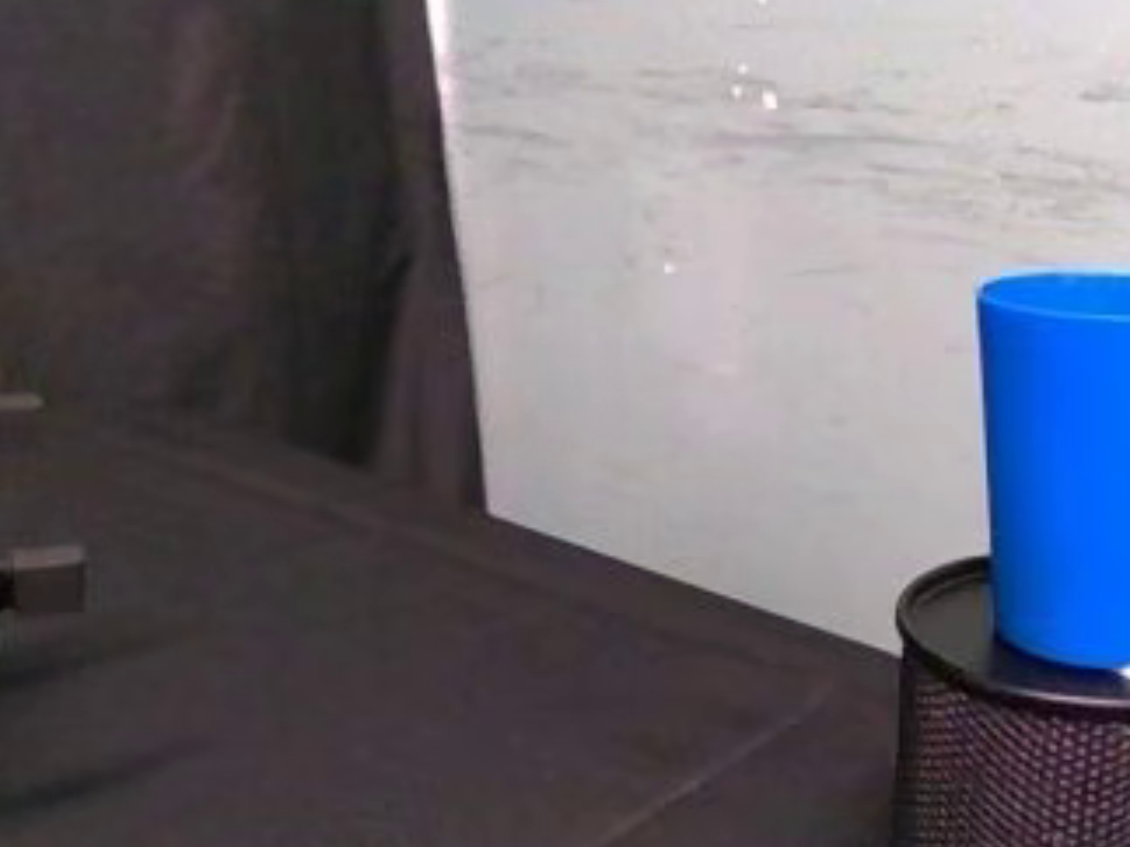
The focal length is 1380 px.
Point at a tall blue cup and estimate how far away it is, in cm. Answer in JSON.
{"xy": [1121, 376], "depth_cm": 28.5}
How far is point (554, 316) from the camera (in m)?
1.042
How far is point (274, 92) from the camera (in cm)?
93.9
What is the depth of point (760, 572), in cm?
96.2
